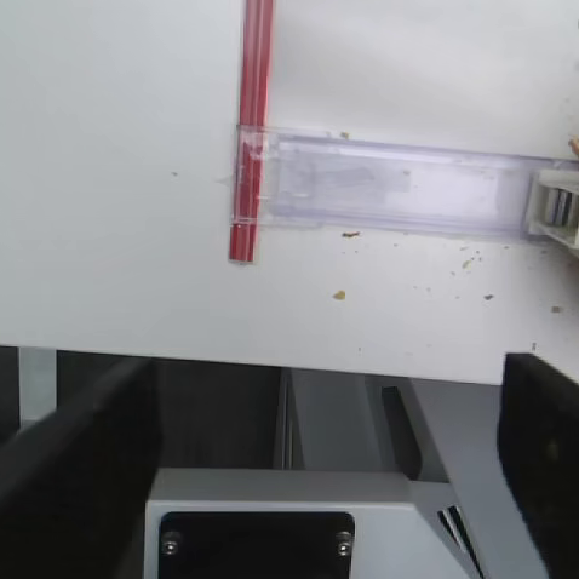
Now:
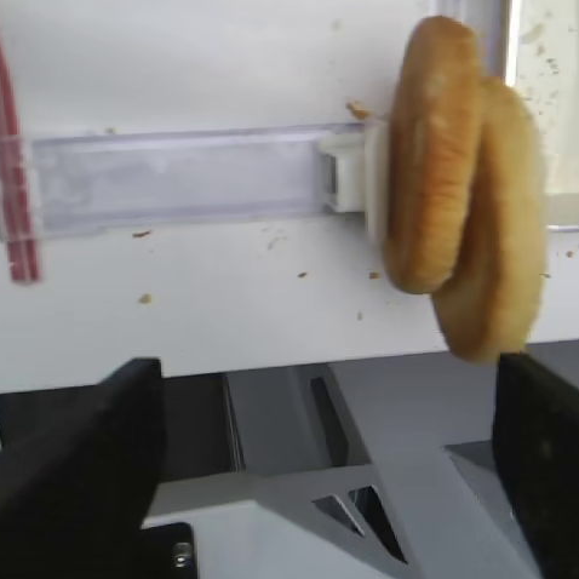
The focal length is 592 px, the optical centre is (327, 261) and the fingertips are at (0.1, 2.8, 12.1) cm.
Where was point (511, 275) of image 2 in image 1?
out of view
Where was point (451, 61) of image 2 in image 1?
out of view
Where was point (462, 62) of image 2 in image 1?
out of view
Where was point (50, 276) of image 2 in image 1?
[261, 261]
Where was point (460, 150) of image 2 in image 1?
out of view
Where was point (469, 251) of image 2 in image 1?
out of view
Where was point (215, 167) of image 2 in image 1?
[432, 183]
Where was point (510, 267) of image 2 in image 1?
out of view
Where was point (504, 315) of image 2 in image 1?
out of view
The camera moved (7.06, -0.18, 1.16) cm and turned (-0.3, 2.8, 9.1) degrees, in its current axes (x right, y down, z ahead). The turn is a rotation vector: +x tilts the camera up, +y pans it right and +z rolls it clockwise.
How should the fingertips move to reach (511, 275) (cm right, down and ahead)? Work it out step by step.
Match in image 1: out of view, so can't triangulate
Depth ≈ 15.9 cm
Right of the camera = (x − centre x) × depth / focal length = (511 − 327) × 15.9 / 592 = 4.9 cm
Down from the camera = (y − centre y) × depth / focal length = (275 − 261) × 15.9 / 592 = 0.4 cm
From the fingertips = (right, down, depth) − fingertips = (4.9, 0.4, 15.9) − (0.1, 2.8, 12.1) = (4.8, -2.4, 3.8) cm
Would the fingertips close on that exact spot? no
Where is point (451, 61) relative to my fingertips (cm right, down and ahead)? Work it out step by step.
Match in image 1: out of view, so can't triangulate
Depth ≈ 15.7 cm
Right of the camera = (x − centre x) × depth / focal length = (451 − 327) × 15.7 / 592 = 3.3 cm
Down from the camera = (y − centre y) × depth / focal length = (61 − 261) × 15.7 / 592 = -5.3 cm
From the fingertips = (right, down, depth) − fingertips = (3.3, -5.3, 15.7) − (0.1, 2.8, 12.1) = (3.2, -8.1, 3.6) cm
Would the fingertips close on that exact spot? no
